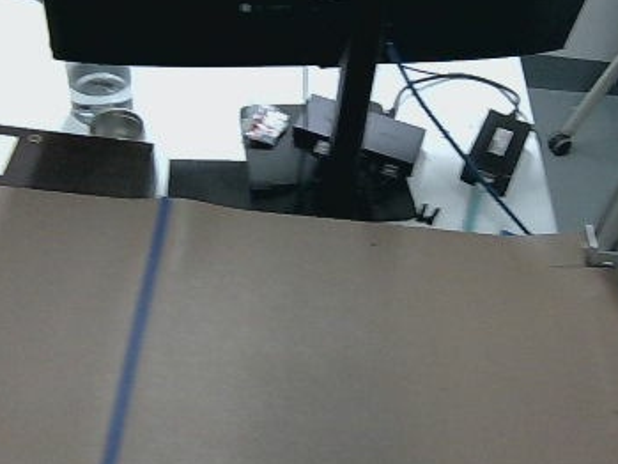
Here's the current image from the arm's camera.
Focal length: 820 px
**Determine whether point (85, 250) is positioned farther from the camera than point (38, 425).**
Yes

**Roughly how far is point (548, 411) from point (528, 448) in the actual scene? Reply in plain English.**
The direct distance between point (548, 411) and point (528, 448) works out to 35 millimetres.

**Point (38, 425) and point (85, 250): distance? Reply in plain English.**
Between point (38, 425) and point (85, 250), the distance is 149 millimetres.

